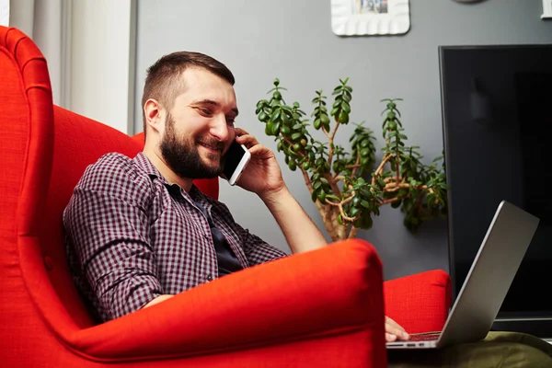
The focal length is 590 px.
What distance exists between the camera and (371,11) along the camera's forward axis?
2.46 m

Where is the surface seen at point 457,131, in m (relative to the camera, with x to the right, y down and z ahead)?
(0.64, -0.19, 2.07)

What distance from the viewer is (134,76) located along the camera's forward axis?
2469 millimetres

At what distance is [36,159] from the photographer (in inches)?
36.7

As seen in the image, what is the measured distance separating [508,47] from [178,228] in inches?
59.2

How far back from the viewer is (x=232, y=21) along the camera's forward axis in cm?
250

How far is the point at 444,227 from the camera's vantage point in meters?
2.41

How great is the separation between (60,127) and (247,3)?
1.46 metres

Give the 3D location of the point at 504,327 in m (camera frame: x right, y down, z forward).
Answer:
(0.77, 0.48, 1.98)

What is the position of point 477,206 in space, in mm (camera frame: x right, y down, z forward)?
(699, 78, 2041)

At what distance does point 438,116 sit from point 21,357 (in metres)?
1.97

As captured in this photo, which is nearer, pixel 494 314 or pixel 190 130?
pixel 494 314

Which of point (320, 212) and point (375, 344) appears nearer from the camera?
point (375, 344)

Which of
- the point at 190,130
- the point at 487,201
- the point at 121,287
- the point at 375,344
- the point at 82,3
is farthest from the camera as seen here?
the point at 82,3

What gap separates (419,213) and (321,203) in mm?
411

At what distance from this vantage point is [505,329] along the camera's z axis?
1.97m

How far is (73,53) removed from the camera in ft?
7.84

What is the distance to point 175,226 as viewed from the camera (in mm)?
1148

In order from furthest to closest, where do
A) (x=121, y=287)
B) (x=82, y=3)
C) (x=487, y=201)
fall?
(x=82, y=3)
(x=487, y=201)
(x=121, y=287)

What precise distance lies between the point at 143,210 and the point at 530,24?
2045 millimetres

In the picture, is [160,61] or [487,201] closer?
[160,61]

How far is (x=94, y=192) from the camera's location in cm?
104

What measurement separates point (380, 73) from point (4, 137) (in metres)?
1.80
